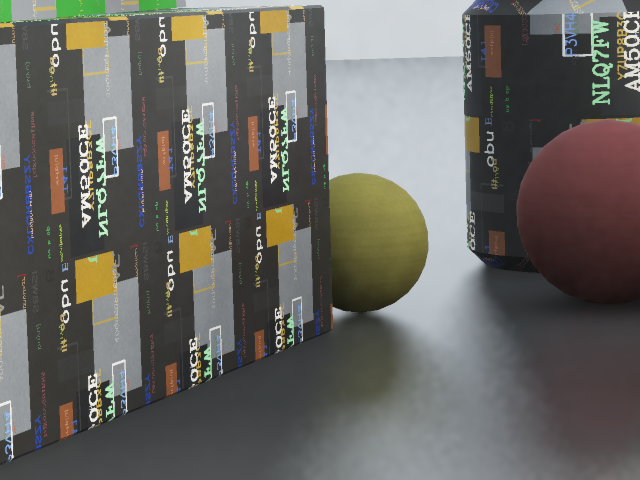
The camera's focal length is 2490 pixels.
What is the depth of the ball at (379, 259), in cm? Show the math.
Real size ≈ 4.0 cm
Edges: (377, 175), (381, 308)
Size in the image = √((381 − 377)² + (308 − 175)²) = 133 px
Distance from the camera = focal length × real size / size in the image = 2490 × 4.0 / 133 = 74.9 cm
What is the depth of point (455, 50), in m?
3.072
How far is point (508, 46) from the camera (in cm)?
84.5
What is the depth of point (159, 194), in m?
0.613
